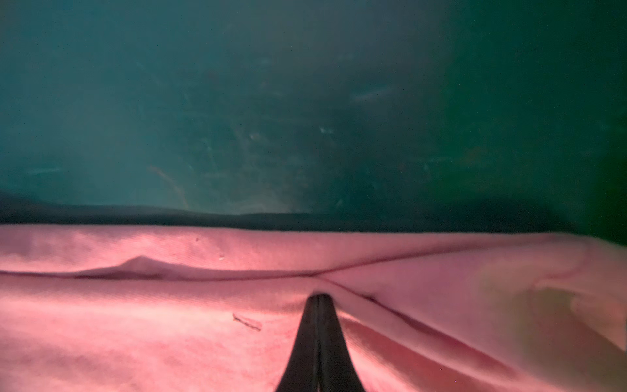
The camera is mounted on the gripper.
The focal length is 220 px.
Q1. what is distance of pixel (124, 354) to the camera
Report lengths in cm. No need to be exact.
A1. 11 cm

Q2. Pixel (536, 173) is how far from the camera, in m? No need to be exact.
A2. 0.08 m

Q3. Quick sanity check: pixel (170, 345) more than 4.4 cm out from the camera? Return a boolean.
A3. true

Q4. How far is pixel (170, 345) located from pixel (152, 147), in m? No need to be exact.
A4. 0.09 m

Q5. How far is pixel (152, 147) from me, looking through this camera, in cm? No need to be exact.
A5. 9 cm

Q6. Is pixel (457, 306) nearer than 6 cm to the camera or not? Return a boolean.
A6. false

